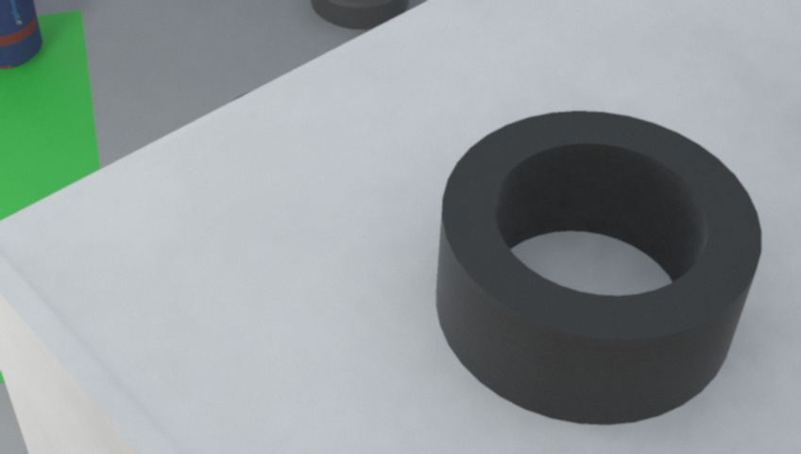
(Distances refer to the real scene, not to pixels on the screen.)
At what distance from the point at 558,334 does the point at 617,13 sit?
25.0 cm

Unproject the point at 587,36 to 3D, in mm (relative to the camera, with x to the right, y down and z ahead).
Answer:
(89, -91, 598)

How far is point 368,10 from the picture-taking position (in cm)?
130.3

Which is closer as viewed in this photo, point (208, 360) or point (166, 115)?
point (208, 360)

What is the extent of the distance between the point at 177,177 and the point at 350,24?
2.673 ft

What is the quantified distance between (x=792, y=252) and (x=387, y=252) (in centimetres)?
16.3

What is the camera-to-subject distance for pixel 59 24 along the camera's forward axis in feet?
4.319

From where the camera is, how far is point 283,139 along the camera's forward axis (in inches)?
21.34

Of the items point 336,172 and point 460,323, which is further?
point 336,172

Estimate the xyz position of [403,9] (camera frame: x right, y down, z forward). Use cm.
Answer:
(0.4, -23.2, 133.6)

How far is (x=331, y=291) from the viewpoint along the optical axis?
0.482m

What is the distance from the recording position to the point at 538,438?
438mm

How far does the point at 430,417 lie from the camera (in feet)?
1.452

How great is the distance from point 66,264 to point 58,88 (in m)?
0.799

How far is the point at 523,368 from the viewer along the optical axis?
43.1 centimetres

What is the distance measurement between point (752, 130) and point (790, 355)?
0.416 feet

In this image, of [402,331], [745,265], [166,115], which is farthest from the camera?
[166,115]

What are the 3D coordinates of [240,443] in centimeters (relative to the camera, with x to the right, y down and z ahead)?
(-5.5, 7.5, 43.3)

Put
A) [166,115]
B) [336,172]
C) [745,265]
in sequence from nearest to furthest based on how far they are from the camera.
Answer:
[745,265]
[336,172]
[166,115]

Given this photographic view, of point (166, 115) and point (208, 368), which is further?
point (166, 115)

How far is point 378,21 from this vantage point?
131.6cm

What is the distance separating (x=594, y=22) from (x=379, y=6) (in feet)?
2.356

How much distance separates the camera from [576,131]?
478 mm
